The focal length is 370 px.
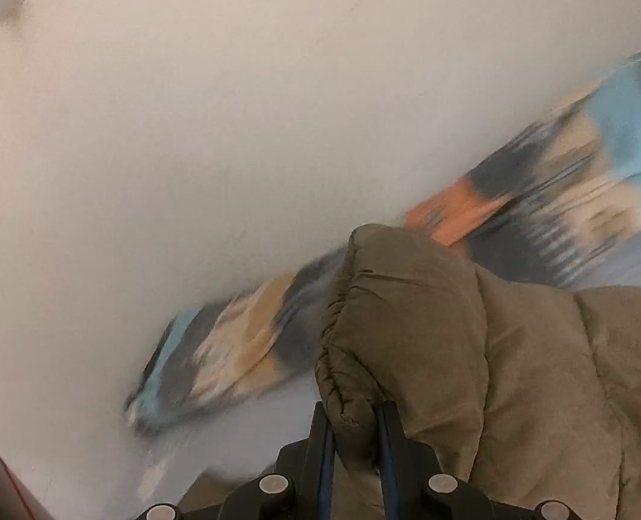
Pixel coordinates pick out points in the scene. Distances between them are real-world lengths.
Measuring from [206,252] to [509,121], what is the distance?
42.38 inches

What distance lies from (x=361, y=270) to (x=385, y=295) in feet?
0.055

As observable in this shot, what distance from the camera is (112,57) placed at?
973 millimetres

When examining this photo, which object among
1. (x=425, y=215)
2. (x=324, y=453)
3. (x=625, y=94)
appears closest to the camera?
(x=324, y=453)

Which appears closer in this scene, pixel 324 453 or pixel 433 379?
pixel 324 453

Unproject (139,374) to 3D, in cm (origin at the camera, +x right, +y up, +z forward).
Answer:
(-61.6, -36.0, 108.4)

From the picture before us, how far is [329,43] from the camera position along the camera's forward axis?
34.88 inches

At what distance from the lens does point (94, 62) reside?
95.2cm

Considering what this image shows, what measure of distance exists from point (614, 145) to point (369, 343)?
55.8cm

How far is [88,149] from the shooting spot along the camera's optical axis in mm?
1151

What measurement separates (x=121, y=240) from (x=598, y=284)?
1.460 m

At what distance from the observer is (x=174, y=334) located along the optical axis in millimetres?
1133

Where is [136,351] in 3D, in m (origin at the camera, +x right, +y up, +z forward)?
(-0.635, -0.289, 1.122)

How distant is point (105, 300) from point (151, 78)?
0.772 m

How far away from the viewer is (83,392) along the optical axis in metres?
0.902

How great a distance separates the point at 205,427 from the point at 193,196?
0.769 meters

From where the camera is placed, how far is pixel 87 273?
1110 mm

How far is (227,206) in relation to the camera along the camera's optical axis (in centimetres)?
120.4

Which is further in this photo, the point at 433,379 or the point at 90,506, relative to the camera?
the point at 90,506

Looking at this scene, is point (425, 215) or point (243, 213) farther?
point (243, 213)

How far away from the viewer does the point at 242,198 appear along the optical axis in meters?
1.176

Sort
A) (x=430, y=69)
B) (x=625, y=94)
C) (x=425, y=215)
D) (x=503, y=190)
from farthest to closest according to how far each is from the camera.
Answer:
(x=430, y=69), (x=425, y=215), (x=503, y=190), (x=625, y=94)

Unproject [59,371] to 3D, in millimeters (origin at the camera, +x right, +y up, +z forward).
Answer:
(-797, -296, 869)
